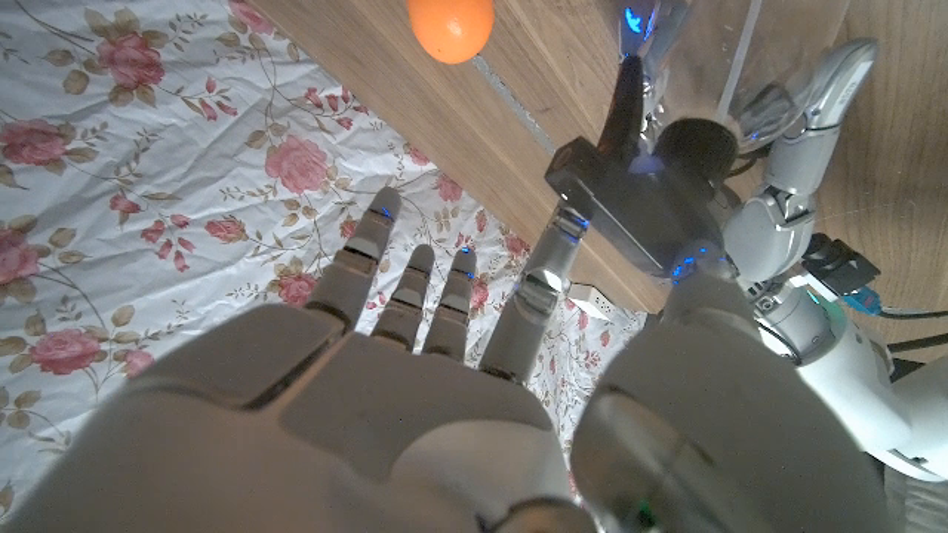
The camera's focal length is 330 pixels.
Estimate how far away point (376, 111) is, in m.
0.545
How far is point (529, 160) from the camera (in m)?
0.499
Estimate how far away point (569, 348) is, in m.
0.921
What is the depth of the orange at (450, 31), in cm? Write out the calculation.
Physical size ≈ 6.3 cm
Opposite edges: (414, 31), (489, 31)
Size in pixels = 489 - 414 = 75 px
Distance = focal length × physical size / size in pixels = 330 × 6.3 / 75 = 27.7 cm
